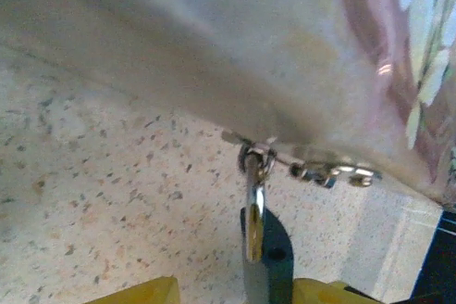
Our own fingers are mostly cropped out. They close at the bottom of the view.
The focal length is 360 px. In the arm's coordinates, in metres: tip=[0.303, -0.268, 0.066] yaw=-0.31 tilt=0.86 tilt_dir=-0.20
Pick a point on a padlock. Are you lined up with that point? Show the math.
Padlock: at (268, 267)
Where the gripper would land if it went straight down: (117, 223)
Gap right in the image: about 0.007 m
Gap up in the image: about 0.008 m, ignoring height (the point only appears below the landing spot because of the viewpoint)
Image right, in the arm's axes = (cos(yaw), sin(yaw)) = (cos(-0.31), sin(-0.31)) = (0.952, -0.305)
Image up, in the arm's axes = (-sin(yaw), cos(yaw)) = (0.305, 0.952)
Move = gap right * image right + gap up * image up = 0.007 * (0.952, -0.305) + 0.008 * (0.305, 0.952) = (0.009, 0.005) m
New position = tip + move = (0.303, -0.268) + (0.009, 0.005) = (0.312, -0.263) m
Length of the move = sqrt(0.009^2 + 0.005^2) = 0.010 m
Lined up (within 0.02 m)? 0.010 < 0.02, so yes
